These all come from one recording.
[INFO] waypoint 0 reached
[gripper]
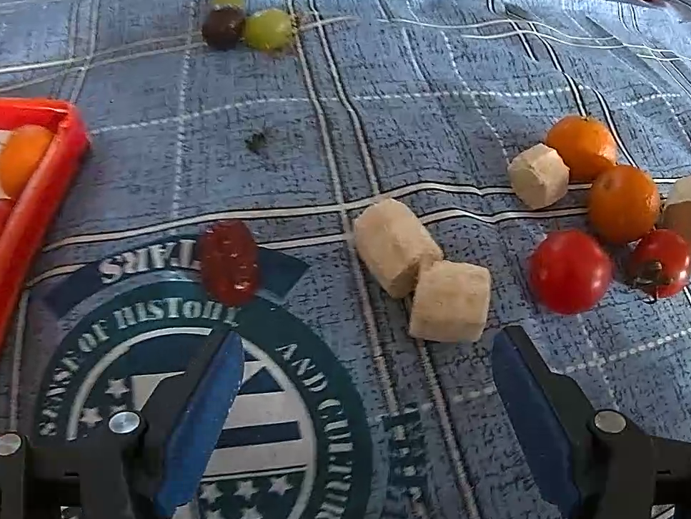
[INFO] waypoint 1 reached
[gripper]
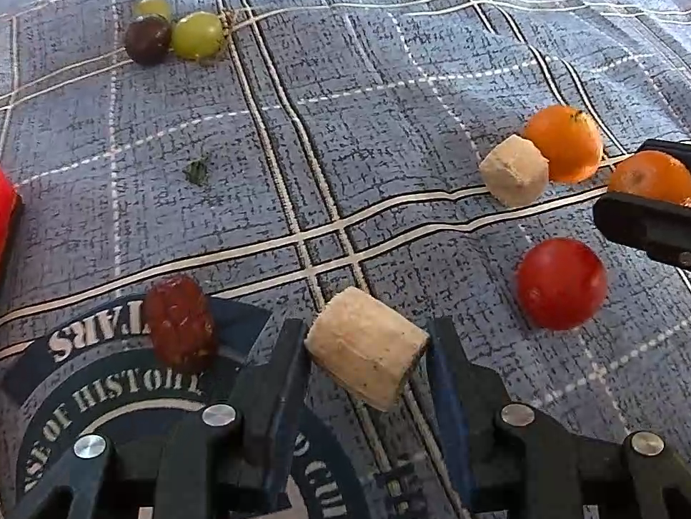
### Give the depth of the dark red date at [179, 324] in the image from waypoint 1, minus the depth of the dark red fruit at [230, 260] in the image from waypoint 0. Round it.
-2 cm.

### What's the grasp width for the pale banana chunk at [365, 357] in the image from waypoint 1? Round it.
Around 3 cm.

